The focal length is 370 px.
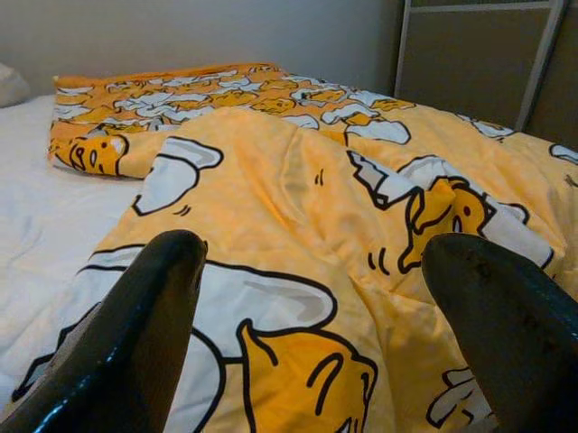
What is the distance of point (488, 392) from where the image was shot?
0.08 m

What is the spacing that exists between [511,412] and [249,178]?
1.337 ft

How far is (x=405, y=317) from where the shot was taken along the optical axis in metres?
0.37

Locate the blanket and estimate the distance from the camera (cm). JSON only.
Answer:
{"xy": [299, 180], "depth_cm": 44.8}

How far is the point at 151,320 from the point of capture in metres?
0.07

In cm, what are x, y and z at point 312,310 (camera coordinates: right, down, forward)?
(2.2, 8.6, 32.9)

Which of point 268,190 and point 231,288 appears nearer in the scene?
point 231,288

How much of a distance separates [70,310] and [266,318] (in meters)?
0.17

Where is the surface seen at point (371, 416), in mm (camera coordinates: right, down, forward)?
(73, 178, 323)

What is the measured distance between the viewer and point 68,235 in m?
0.44

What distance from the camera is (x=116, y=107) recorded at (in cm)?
92.5

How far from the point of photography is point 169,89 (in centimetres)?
108.7

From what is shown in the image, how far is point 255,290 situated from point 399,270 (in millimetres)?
149

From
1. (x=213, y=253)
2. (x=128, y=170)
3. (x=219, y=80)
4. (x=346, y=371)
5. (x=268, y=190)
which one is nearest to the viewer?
(x=346, y=371)

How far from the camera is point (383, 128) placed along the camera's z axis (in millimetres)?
669

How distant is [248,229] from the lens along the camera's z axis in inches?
15.41

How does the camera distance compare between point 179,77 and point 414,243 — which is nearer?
point 414,243

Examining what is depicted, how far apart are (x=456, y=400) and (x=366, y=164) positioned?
0.30 metres
